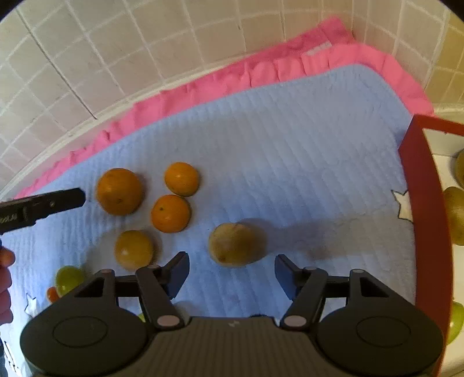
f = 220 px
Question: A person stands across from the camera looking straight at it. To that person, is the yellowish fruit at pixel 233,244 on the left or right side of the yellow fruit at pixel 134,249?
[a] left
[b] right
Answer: a

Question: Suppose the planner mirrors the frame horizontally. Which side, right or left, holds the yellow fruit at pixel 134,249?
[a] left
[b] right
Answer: b

